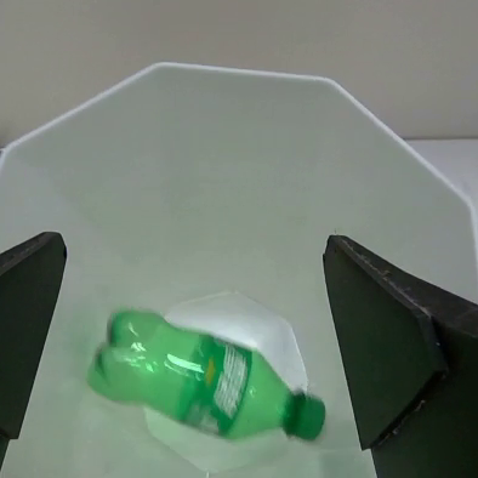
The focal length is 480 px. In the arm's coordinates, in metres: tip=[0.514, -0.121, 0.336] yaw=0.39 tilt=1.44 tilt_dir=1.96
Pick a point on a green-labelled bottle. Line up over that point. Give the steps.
Green-labelled bottle: at (216, 386)
Where the gripper would land: (204, 377)
Offset right in the picture ≈ 0.008 m
Offset up in the picture ≈ -0.005 m
Picture right, in the arm's axes = (cos(yaw), sin(yaw)) = (cos(0.39), sin(0.39)) = (0.925, 0.380)
Picture up, in the arm's axes = (-sin(yaw), cos(yaw)) = (-0.380, 0.925)
Move = offset right · picture right + offset up · picture up = 0.008 · (0.925, 0.380) + (-0.005) · (-0.380, 0.925) = (0.009, -0.002) m
Goal = tip + move = (0.514, -0.121) + (0.009, -0.002) = (0.523, -0.123) m
Distance to move = √(0.009² + (-0.002)²) = 0.009 m
Already lined up (within 0.02 m)? 0.009 < 0.02, so yes
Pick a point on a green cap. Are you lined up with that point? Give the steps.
Green cap: at (306, 416)
Where the gripper would land: (204, 377)
Offset right in the picture ≈ 0.078 m
Offset up in the picture ≈ -0.019 m
Picture right, in the arm's axes = (cos(yaw), sin(yaw)) = (cos(0.39), sin(0.39)) = (0.925, 0.380)
Picture up, in the arm's axes = (-sin(yaw), cos(yaw)) = (-0.380, 0.925)
Move = offset right · picture right + offset up · picture up = 0.078 · (0.925, 0.380) + (-0.019) · (-0.380, 0.925) = (0.079, 0.012) m
Goal = tip + move = (0.514, -0.121) + (0.079, 0.012) = (0.593, -0.109) m
Distance to move = √(0.079² + 0.012²) = 0.080 m
Lined up (within 0.02 m)? 0.080 ≥ 0.02, so no
